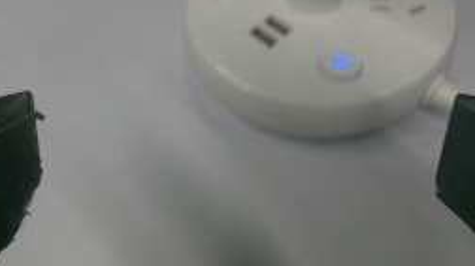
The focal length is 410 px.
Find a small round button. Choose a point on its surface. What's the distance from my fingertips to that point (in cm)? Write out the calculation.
Where the fingertips would meet: at (227, 116), depth ≈ 11.2 cm
Small round button: at (338, 61), depth ≈ 15.8 cm
Forward = object depth − fingertip depth = 15.8 − 11.2 = 4.6 cm
Right of the fingertips ≈ 4.7 cm
Down from the fingertips ≈ -1.8 cm
Straight-line distance = √(forward² + right² + down²) = √(4.6² + 4.7² + (-1.8)²) = 6.8 cm
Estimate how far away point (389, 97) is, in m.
0.149
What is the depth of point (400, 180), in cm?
15.8
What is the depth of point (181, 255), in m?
0.153
